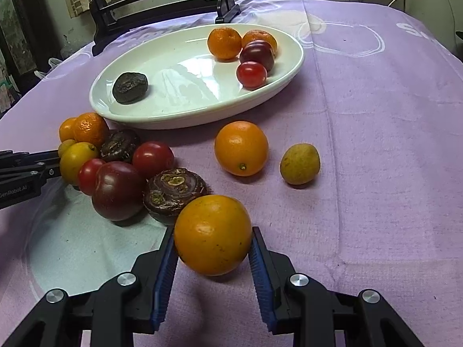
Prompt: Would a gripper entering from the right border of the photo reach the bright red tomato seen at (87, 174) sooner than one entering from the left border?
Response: no

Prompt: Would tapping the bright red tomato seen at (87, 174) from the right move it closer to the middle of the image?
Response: no

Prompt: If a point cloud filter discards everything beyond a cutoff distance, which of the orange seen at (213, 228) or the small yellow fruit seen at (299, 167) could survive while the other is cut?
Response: the orange

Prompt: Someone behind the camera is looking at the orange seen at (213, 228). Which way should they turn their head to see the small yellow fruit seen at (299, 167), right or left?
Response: right

